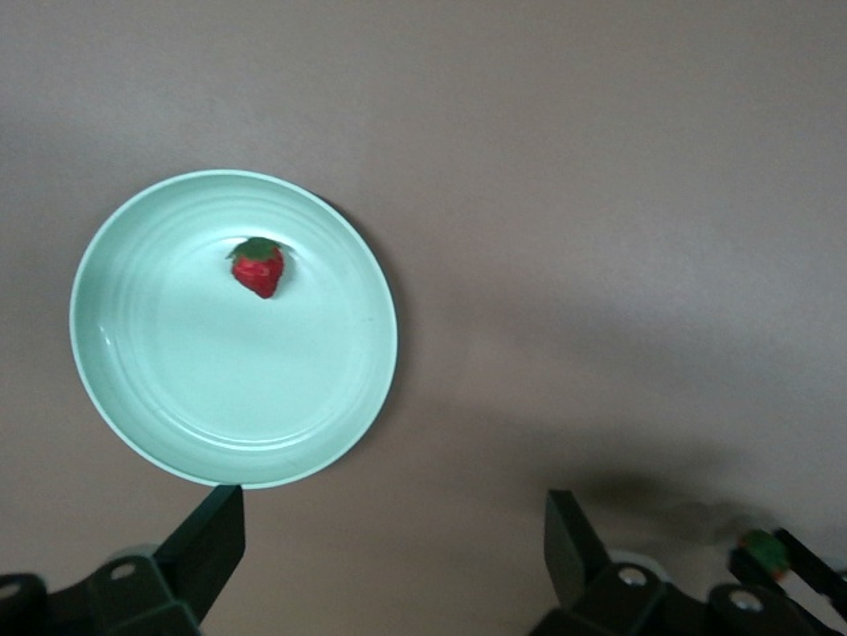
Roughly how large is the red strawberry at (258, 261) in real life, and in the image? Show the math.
Actual span: about 3.1 cm
Opposite edges: (243, 285), (273, 241)
Span in pixels = sqrt((273 - 243)^2 + (285 - 241)^2) = 53 px
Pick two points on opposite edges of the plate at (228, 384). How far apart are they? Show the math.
Actual span: about 19.8 cm
Opposite edges: (70, 328), (396, 328)
Span in pixels = 396 - 70 = 326 px
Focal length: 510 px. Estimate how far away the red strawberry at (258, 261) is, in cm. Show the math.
Distance = focal length * actual span / span in pixels = 510 * 3.1 / 53 = 29.8 cm
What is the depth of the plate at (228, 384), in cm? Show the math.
Distance = focal length * actual span / span in pixels = 510 * 19.8 / 326 = 31.0 cm
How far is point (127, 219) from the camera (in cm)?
30.2
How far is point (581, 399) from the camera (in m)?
0.348
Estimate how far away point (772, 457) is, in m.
0.358
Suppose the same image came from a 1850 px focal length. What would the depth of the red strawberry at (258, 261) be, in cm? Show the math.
Distance = focal length * actual span / span in pixels = 1850 * 3.1 / 53 = 108.2 cm
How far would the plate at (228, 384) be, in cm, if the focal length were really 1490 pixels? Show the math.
Distance = focal length * actual span / span in pixels = 1490 * 19.8 / 326 = 90.5 cm
